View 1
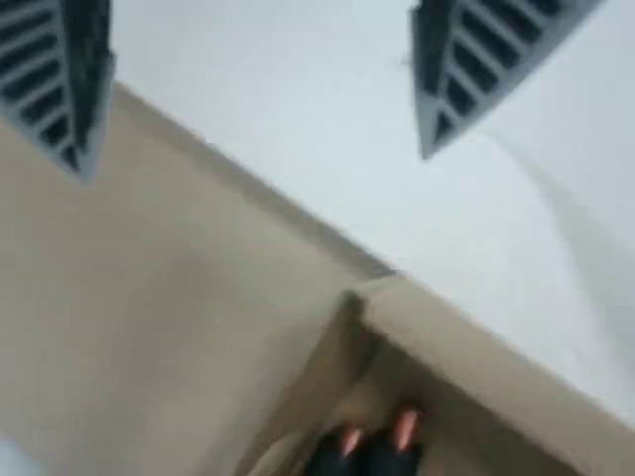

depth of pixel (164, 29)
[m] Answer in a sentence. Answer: The camera is 0.291 m from pixel (164, 29).
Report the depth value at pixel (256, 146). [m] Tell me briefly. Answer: Depth: 0.283 m.
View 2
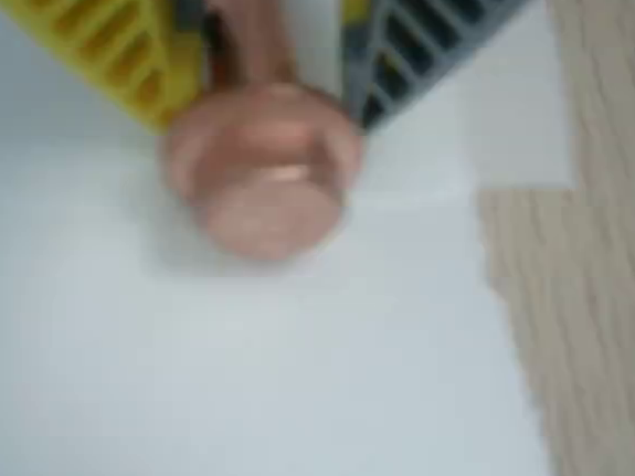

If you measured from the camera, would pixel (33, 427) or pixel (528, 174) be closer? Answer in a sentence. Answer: It's pixel (528, 174).
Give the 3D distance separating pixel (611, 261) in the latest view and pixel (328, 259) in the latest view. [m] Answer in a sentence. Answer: I'd say 0.073 m.
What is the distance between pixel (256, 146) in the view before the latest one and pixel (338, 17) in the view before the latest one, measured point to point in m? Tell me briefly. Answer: Roughly 0.109 m.
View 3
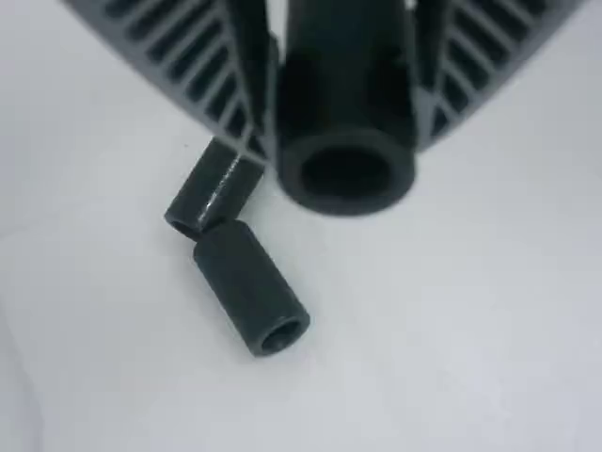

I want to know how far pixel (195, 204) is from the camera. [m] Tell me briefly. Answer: Maybe 0.199 m.
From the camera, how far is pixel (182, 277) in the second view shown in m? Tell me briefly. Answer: Around 0.133 m.
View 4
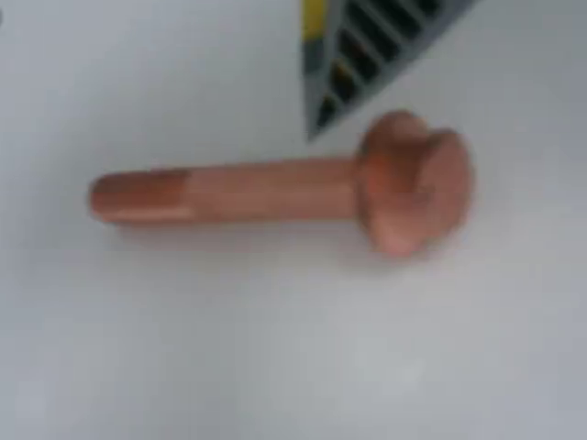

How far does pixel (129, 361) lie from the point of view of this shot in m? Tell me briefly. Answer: Depth: 0.147 m.
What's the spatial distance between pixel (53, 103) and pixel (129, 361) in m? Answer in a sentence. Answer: It's about 0.089 m.
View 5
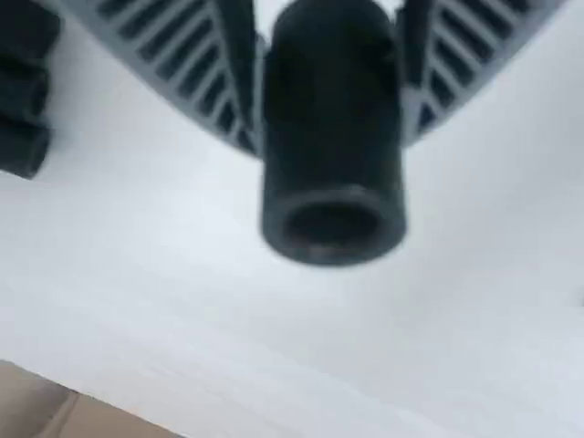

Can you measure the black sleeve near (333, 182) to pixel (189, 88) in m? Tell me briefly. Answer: Close to 0.043 m.
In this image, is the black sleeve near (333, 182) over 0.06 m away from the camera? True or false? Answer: true
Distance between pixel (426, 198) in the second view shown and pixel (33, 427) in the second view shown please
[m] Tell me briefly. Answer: Approximately 0.133 m.
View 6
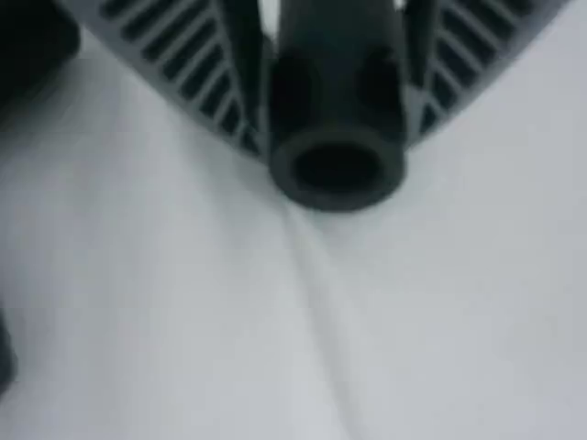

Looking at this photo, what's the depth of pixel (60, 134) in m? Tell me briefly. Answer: Maybe 0.133 m.
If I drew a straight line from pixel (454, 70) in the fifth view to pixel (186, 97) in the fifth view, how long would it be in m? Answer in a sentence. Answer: I'd say 0.066 m.
